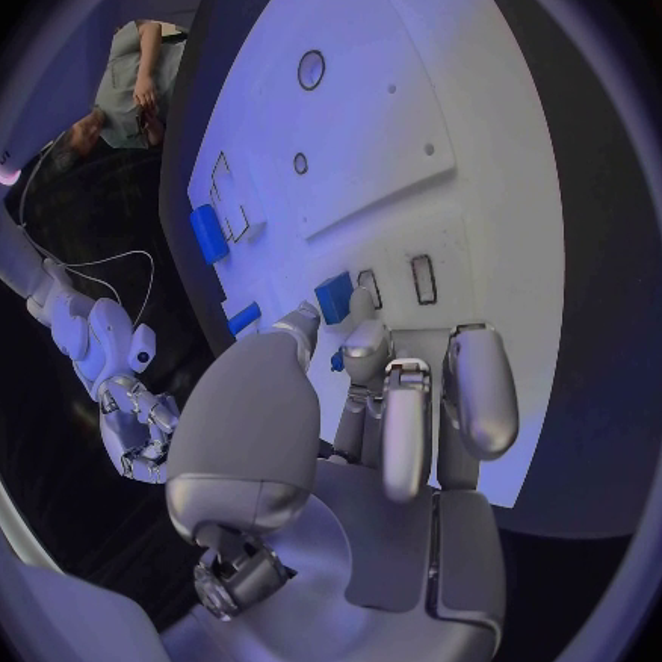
The nearer to the camera, of the point at (413,232) and the small blue peg located at (333,298), is the point at (413,232).
The photo places the point at (366,278) at a depth of 133mm.
The estimated distance from the small blue peg located at (333,298) to the point at (413,232) is 57mm.
